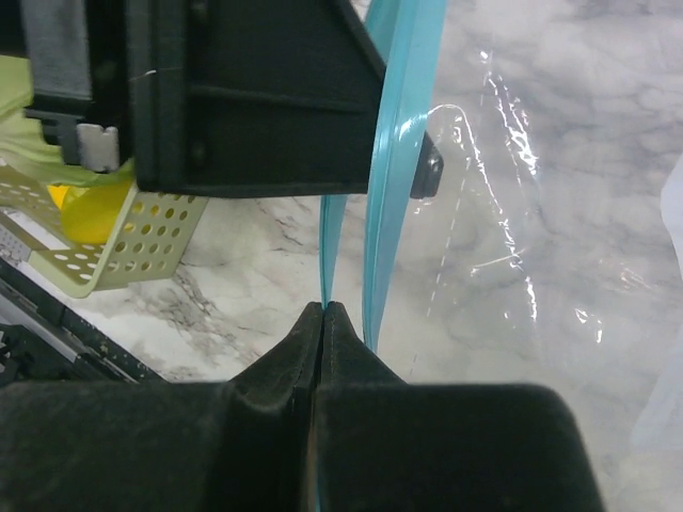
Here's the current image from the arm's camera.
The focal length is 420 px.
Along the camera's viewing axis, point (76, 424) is 3cm out.
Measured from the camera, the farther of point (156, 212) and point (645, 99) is point (156, 212).
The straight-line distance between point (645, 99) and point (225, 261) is 30cm.
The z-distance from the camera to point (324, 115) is 11cm.
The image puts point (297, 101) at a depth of 11cm.
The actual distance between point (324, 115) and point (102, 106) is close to 5cm.
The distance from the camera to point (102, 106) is 9cm.
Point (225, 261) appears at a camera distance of 33cm.
